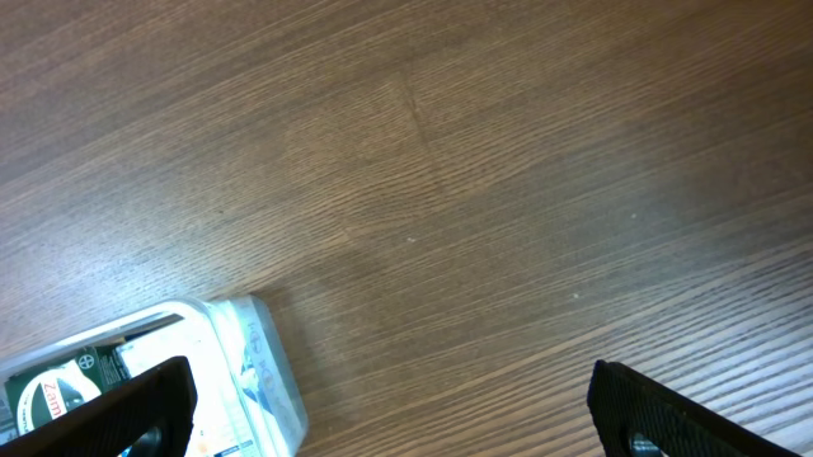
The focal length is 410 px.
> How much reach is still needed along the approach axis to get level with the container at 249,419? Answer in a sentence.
Only counting the approach direction, the container at 249,419 is forward of the fingertip plane by 107 millimeters.
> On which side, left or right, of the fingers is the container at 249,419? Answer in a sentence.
The container at 249,419 lies to the gripper's left.
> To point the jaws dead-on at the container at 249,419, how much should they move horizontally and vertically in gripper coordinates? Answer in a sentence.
The sideways and vertical offset from the gripper's axis to the container at 249,419 is 94 millimeters to the left and 140 millimeters down.
